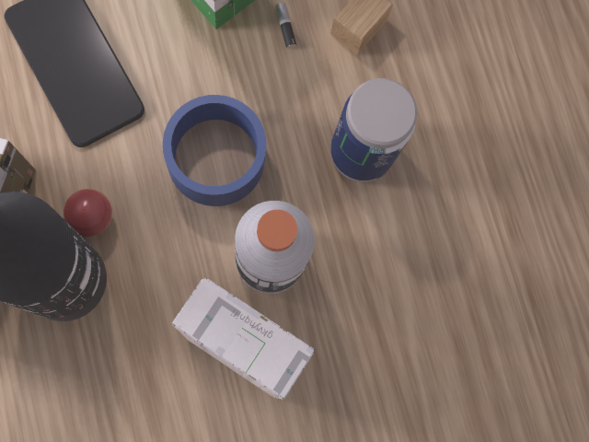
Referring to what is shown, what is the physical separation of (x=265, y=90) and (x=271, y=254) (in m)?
0.220

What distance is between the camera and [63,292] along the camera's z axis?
2.094 ft

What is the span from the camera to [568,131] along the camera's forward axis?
2.720 ft

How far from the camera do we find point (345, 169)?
2.566ft

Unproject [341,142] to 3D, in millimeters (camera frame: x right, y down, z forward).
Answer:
(40, -67, 735)

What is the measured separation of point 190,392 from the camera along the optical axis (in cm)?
76.0

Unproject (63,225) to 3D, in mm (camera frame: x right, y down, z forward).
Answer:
(-161, 3, 595)

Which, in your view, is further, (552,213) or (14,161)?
(552,213)

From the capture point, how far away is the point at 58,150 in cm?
79.4

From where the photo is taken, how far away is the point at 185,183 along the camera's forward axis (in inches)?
29.40

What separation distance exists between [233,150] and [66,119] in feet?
0.515

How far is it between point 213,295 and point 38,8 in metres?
0.387

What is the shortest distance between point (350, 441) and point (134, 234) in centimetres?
26.8

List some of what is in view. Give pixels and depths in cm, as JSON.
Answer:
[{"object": "ball", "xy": [87, 212], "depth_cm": 74.2}, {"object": "jar", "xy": [373, 129], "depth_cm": 68.9}, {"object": "bottle", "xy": [272, 246], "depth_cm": 63.7}]

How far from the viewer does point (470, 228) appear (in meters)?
0.805

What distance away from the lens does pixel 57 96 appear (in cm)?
79.6
